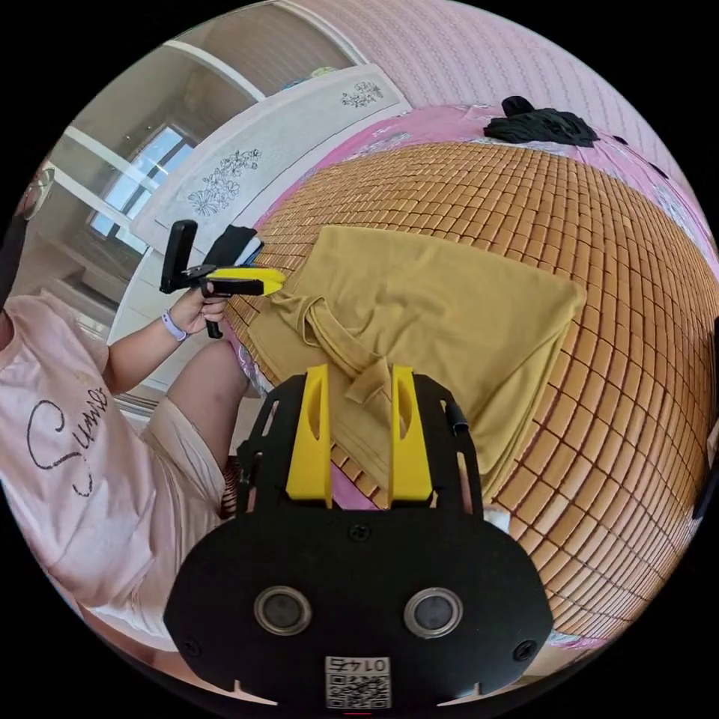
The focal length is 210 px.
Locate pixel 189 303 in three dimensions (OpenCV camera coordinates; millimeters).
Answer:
(-274, -101, 262)

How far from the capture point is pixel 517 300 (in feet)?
0.65

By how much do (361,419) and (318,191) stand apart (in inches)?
33.15

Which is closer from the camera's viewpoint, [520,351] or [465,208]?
[520,351]

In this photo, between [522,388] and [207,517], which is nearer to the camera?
[522,388]

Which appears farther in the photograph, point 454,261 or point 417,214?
point 417,214

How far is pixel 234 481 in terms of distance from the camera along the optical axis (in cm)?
37.4

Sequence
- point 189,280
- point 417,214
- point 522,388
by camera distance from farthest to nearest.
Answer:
point 417,214, point 189,280, point 522,388

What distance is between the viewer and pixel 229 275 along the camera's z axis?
0.826ft

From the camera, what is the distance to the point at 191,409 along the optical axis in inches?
14.76

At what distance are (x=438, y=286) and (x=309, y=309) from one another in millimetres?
193

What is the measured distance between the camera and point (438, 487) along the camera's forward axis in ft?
0.19

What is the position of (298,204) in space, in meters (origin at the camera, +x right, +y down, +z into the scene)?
(-0.244, -0.645, 0.665)

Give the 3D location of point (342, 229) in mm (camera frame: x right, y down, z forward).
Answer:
(-35, -274, 366)

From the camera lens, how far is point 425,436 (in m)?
0.07

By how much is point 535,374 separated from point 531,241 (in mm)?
204

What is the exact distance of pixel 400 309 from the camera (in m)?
0.27

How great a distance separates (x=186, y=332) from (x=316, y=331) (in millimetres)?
239

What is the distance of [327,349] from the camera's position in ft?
0.93

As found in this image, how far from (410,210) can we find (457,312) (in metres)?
0.26

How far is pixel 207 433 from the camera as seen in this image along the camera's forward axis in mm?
377

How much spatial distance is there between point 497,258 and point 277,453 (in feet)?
1.01

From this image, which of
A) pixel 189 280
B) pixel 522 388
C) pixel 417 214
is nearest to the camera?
pixel 522 388
